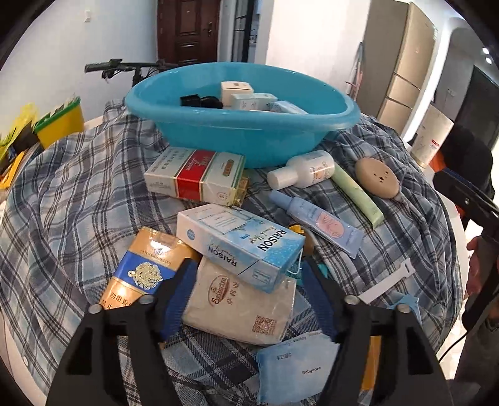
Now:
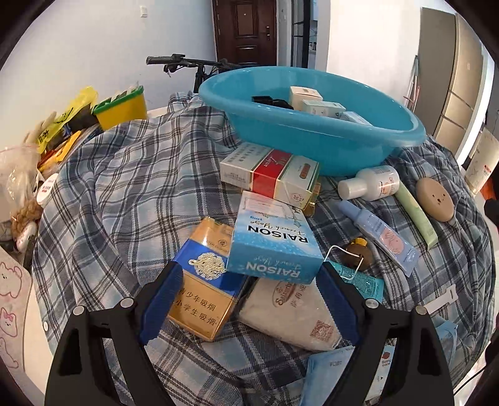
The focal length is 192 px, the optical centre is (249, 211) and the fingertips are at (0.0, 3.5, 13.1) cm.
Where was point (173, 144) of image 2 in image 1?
[107, 155]
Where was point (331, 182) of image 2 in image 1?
[262, 174]
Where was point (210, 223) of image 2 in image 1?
[147, 232]
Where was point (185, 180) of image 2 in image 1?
[117, 192]
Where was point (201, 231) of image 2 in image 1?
[138, 241]
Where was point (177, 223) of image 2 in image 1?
[112, 236]
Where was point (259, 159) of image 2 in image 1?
[181, 163]
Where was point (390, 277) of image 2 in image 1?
[333, 261]
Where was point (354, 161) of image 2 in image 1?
[284, 150]
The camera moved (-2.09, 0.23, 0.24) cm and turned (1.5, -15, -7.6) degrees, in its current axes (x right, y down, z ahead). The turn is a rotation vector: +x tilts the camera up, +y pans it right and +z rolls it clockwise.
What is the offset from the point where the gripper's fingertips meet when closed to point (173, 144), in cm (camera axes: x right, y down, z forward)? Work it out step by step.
In image 1: (107, 155)
Lens distortion: too large to triangulate
Depth by eye ≈ 28.8 cm
Right of the camera ≈ -12.5 cm
Down from the camera ≈ -11.1 cm
Offset = (right, down, depth) - fingertips = (-12.5, -11.1, 28.8) - (0.0, 3.5, 13.1) = (-12.5, -14.6, 15.7) cm
Between the fingers? no
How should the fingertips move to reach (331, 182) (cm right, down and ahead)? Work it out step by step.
In image 1: (262, 174)
Lens distortion: too large to triangulate
Depth by eye ≈ 21.9 cm
Right of the camera ≈ 10.2 cm
Down from the camera ≈ -3.5 cm
Offset = (right, down, depth) - fingertips = (10.2, -3.5, 21.9) - (0.0, 3.5, 13.1) = (10.2, -7.0, 8.8) cm
Between the fingers? no
